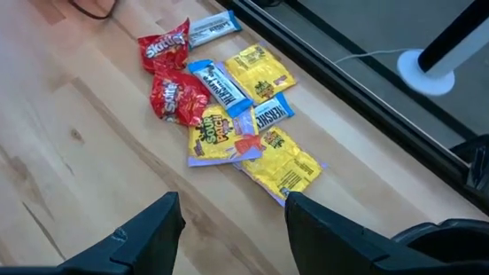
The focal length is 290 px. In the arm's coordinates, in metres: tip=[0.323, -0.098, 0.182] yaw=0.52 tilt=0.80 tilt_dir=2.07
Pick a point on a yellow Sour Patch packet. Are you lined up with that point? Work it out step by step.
Yellow Sour Patch packet: at (262, 76)
Spot straight below the gripper: (218, 258)
Offset right in the picture ~ 0.057 m
Offset up in the picture ~ 0.216 m
Picture right, in the arm's axes = (cos(yaw), sin(yaw)) = (cos(0.52), sin(0.52)) = (0.868, 0.497)
Picture up, in the arm's axes = (-sin(yaw), cos(yaw)) = (-0.497, 0.868)
Move = offset right * picture right + offset up * picture up = 0.057 * (0.868, 0.497) + 0.216 * (-0.497, 0.868) = (-0.058, 0.216) m
New position = tip + move = (0.323, -0.098) + (-0.058, 0.216) = (0.265, 0.118) m
Length of the move = sqrt((-0.058)**2 + 0.216**2) = 0.224 m
Lined up (within 0.02 m)? 0.224 >= 0.02, so no
